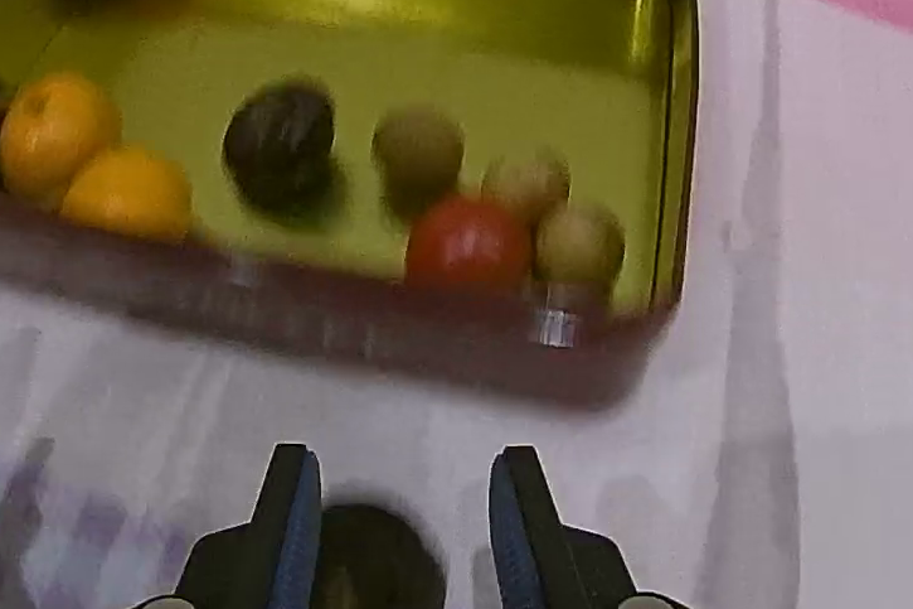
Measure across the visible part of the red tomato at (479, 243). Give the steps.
Real size ≈ 3.1 cm
Opposite edges: (410, 236), (531, 249)
Apparent size = √((531 - 410)² + (249 - 236)²) = 122 px
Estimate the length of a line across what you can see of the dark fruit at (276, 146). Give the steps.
Real size ≈ 3.3 cm
Opposite edges: (223, 146), (333, 146)
Apparent size = 333 - 223 = 110 px
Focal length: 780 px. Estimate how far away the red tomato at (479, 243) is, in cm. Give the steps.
Distance from the camera = focal length · real size / apparent size = 780 · 3.1 / 122 = 19.8 cm
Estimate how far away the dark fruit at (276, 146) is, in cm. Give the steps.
Distance from the camera = focal length · real size / apparent size = 780 · 3.3 / 110 = 23.4 cm
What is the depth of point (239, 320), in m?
0.194
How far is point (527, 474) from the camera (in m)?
0.109
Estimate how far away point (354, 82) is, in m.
0.257
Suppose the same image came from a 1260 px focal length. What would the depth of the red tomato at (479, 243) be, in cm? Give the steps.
Distance from the camera = focal length · real size / apparent size = 1260 · 3.1 / 122 = 32.0 cm
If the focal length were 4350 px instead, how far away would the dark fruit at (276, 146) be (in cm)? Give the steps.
Distance from the camera = focal length · real size / apparent size = 4350 · 3.3 / 110 = 130.5 cm
